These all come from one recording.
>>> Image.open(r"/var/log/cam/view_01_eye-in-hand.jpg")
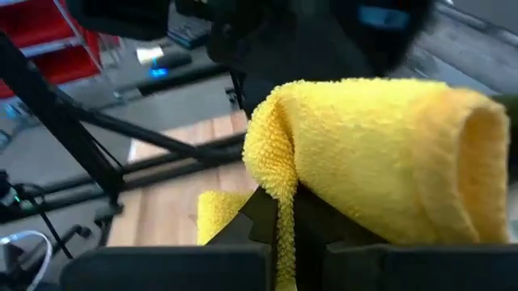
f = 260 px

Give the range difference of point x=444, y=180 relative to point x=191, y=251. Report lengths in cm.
Depth difference is 3.2 centimeters.

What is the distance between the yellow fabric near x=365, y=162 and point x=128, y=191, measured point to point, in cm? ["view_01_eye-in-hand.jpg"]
Roughly 59.5 centimeters.

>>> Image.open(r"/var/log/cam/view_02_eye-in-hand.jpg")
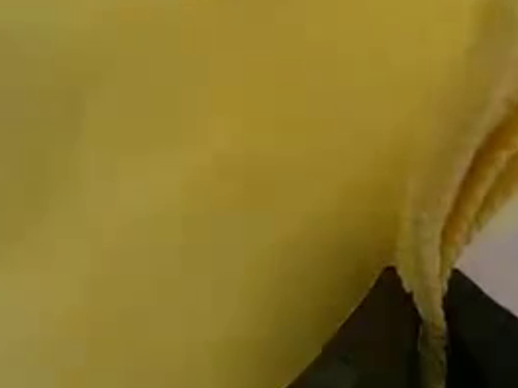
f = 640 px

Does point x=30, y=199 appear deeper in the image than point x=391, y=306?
yes

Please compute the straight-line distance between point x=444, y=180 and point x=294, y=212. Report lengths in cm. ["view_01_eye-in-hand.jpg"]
Somewhere around 4.1 centimeters.

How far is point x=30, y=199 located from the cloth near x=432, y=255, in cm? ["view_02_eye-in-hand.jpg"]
That's roughly 7.8 centimeters.

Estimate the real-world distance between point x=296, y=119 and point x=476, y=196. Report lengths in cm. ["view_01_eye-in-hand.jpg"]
Roughly 5.4 centimeters.

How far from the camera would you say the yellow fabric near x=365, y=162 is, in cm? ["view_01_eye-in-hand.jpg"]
7.5 centimeters, roughly.

